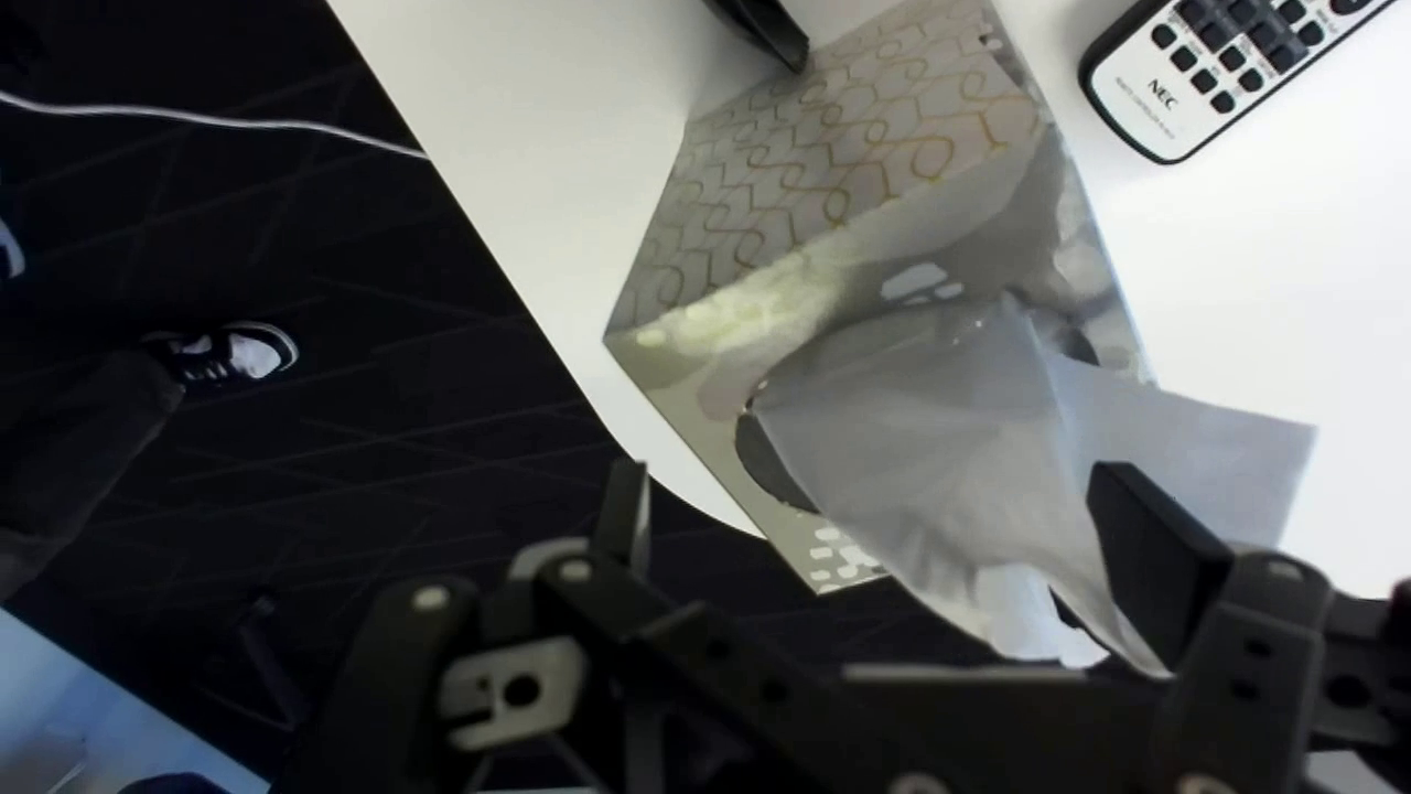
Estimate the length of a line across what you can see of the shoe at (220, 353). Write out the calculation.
Physical size: about 9.4 cm
Opposite edges: (218, 329), (223, 383)
Size in the image = sqrt((223 - 218)^2 + (383 - 329)^2) = 54 px
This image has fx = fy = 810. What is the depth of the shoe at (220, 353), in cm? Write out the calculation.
Distance = focal length * physical size / size in the image = 810 * 9.4 / 54 = 141.0 cm
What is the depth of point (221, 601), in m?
2.024
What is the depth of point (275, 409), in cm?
155.1
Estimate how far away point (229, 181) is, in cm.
122.6
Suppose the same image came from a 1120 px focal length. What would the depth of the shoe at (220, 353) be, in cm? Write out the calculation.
Distance = focal length * physical size / size in the image = 1120 * 9.4 / 54 = 195.0 cm
